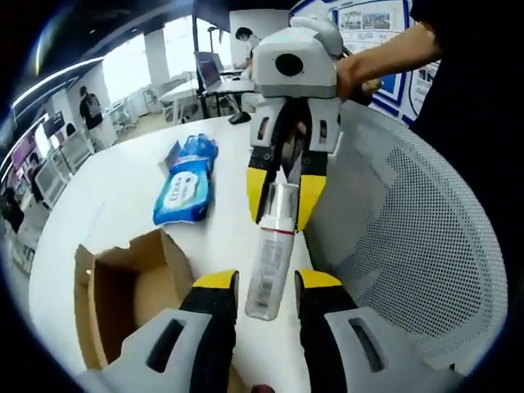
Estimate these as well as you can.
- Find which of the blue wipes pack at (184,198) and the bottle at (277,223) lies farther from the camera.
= blue wipes pack
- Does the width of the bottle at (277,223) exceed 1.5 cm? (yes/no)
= Yes.
